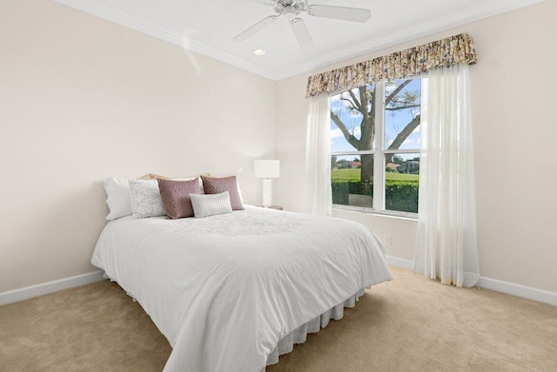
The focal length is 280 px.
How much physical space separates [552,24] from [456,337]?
9.10ft

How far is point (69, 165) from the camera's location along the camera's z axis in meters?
2.65

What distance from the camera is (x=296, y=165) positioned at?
4506 mm

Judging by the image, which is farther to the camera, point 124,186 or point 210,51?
point 210,51

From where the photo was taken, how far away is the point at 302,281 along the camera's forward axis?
1704mm

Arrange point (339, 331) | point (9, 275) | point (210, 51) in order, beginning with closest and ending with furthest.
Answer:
point (339, 331), point (9, 275), point (210, 51)

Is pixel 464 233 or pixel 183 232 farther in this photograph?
pixel 464 233

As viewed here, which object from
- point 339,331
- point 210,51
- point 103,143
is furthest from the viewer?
point 210,51

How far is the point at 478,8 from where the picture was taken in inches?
109

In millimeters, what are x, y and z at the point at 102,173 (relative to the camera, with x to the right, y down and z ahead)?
(-1791, -127, 2872)

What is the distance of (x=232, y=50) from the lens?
384 cm

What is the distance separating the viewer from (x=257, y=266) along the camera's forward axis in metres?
1.51

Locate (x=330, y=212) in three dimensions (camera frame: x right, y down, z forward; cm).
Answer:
(74, 38, 403)

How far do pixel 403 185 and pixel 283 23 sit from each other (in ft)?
7.73

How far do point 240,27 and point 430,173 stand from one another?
2.66 metres

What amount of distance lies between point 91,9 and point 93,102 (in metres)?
0.89

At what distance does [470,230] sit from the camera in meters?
2.88

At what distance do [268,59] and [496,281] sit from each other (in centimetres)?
384

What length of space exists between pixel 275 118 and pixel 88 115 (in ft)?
9.00

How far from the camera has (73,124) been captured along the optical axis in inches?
105

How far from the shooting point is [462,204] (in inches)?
113

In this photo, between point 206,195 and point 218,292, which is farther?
point 206,195

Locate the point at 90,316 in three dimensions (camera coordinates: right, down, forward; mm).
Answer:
(-1454, 1010, 2200)
